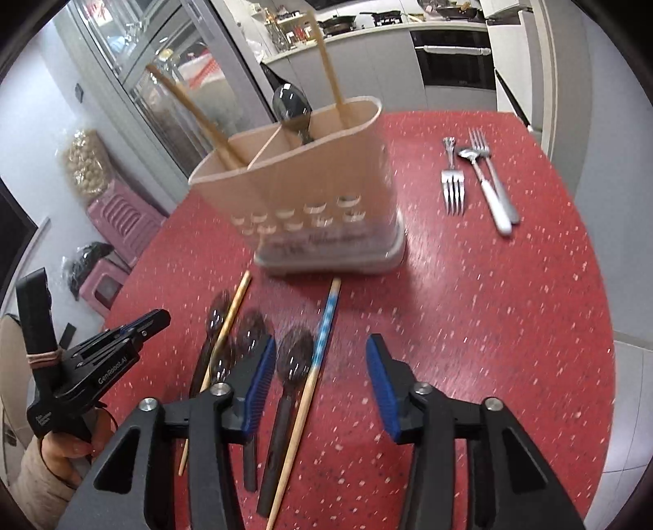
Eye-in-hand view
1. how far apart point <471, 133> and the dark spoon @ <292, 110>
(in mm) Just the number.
295
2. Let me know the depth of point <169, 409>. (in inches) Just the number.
2.5
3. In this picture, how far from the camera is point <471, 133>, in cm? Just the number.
28.8
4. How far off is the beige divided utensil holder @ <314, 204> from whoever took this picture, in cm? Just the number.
16.8
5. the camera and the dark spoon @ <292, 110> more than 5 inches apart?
yes
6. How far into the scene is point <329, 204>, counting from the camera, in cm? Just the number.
16.5
